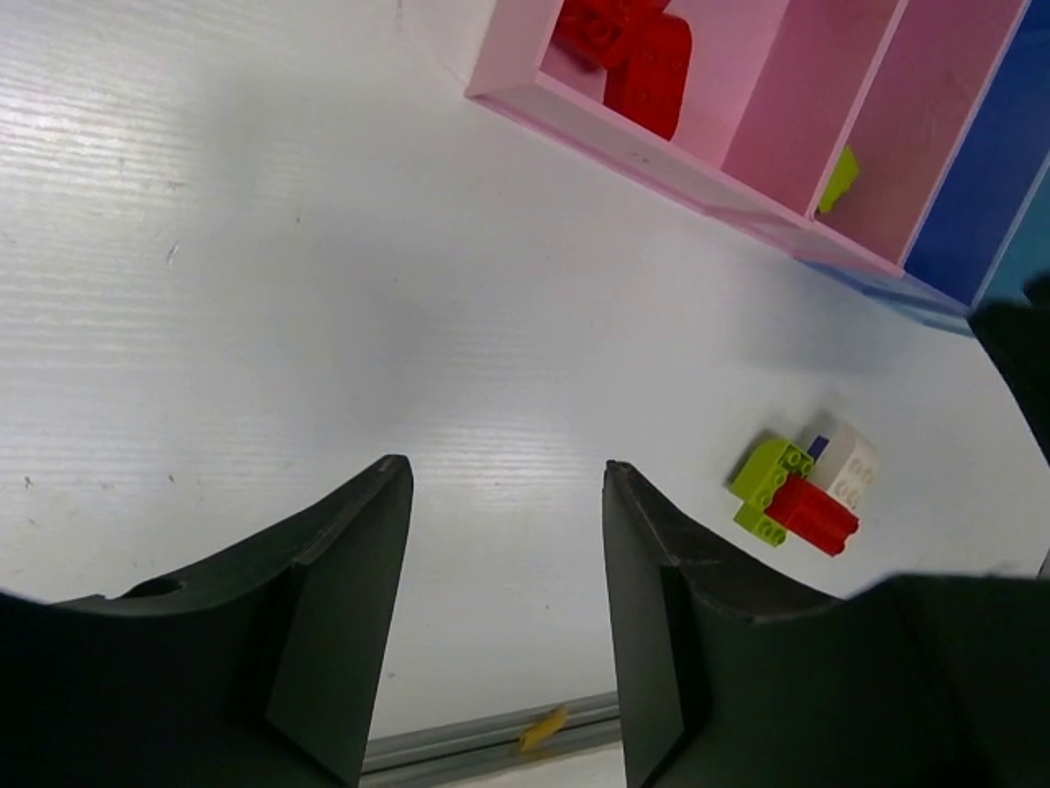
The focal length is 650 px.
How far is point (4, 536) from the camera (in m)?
0.261
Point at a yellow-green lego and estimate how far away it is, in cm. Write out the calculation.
Location: (766, 529)
Endpoints: (739, 511), (784, 541)
Size in the image = sqrt((784 - 739)^2 + (541 - 511)^2) = 54 px
Real size: about 3.8 cm
Distance from the camera = focal length * real size / size in the image = 650 * 3.8 / 54 = 45.7 cm
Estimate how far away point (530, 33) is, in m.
0.229
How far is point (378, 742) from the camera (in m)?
0.379
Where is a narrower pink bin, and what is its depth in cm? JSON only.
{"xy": [796, 81], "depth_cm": 31.2}
